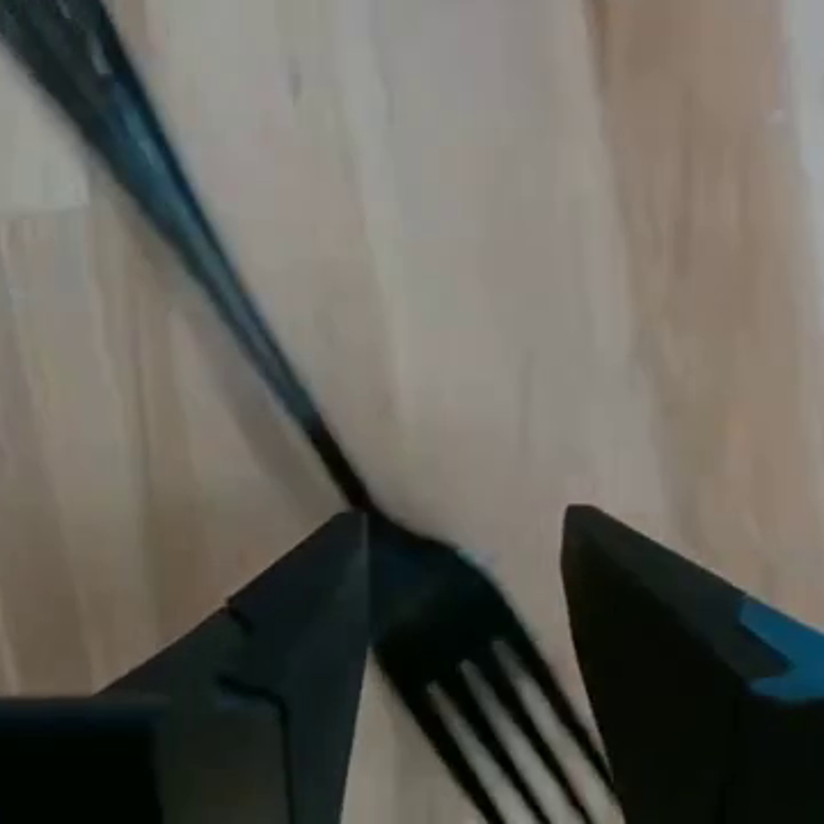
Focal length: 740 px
does the gripper need to shift left to line up with the black fork at 188,252
Write 1 for yes and 0 for no.
1
What forward advance puts the fingertips level with the black fork at 188,252, in cm?
2.4 cm
